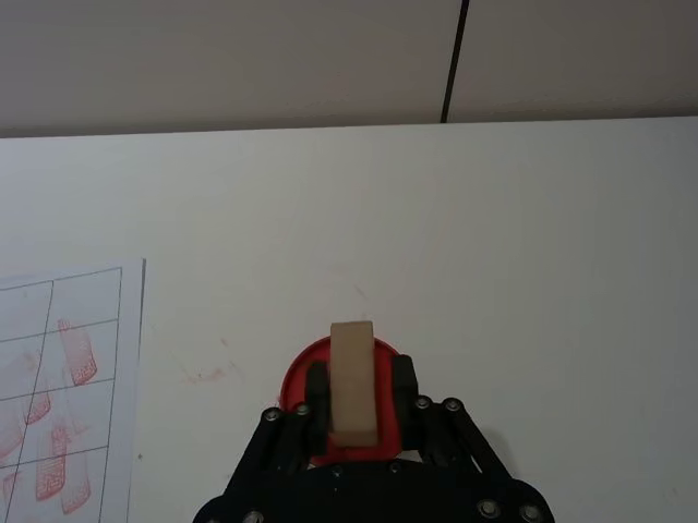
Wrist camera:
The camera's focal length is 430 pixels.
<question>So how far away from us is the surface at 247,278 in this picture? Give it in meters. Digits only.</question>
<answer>0.243</answer>
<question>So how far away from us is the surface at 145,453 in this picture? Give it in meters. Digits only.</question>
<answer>0.205</answer>
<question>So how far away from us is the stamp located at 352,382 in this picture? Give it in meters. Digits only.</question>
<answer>0.166</answer>
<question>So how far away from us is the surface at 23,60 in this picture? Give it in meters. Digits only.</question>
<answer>0.270</answer>
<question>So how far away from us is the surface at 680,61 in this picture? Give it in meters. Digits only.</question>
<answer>0.267</answer>
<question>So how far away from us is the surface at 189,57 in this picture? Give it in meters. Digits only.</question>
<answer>0.267</answer>
